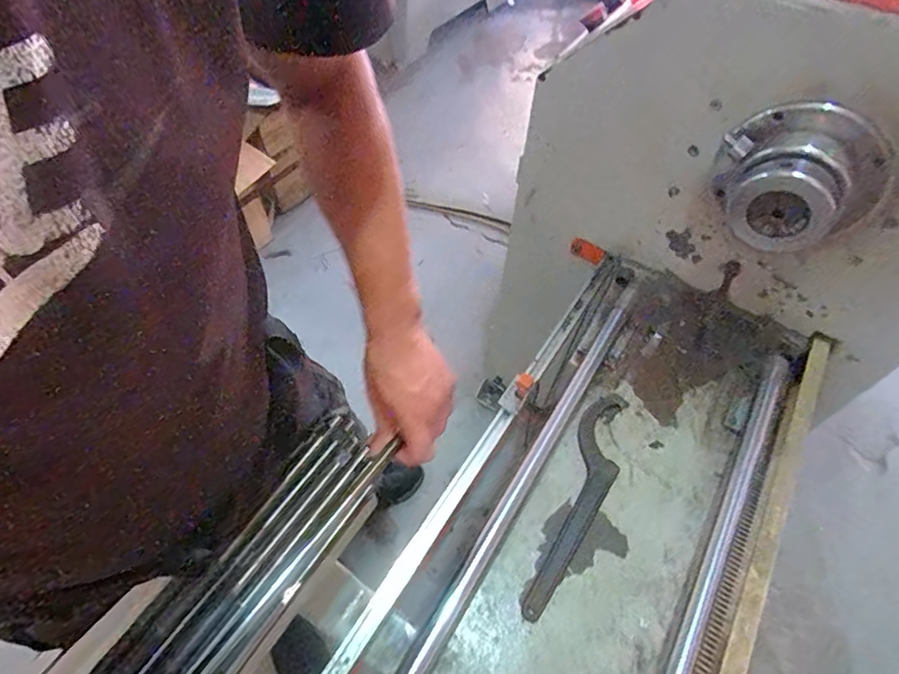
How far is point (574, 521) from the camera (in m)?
0.680
